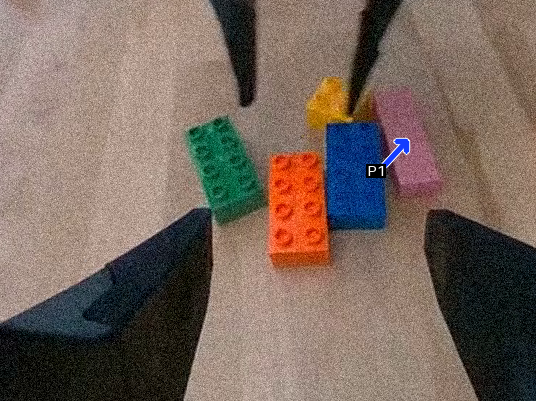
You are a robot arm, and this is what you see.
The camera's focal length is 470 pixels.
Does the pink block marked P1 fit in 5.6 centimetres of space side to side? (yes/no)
yes

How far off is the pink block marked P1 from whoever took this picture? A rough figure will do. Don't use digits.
twenty-eight centimetres

